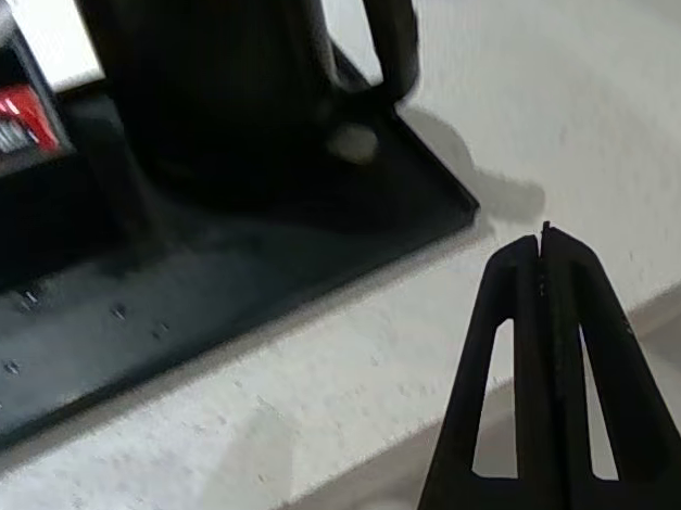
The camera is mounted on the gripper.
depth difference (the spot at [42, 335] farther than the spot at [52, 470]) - 5 centimeters
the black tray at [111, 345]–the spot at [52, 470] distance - 7 centimeters
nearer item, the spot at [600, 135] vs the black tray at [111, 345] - the black tray at [111, 345]
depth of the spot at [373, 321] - 39 centimeters
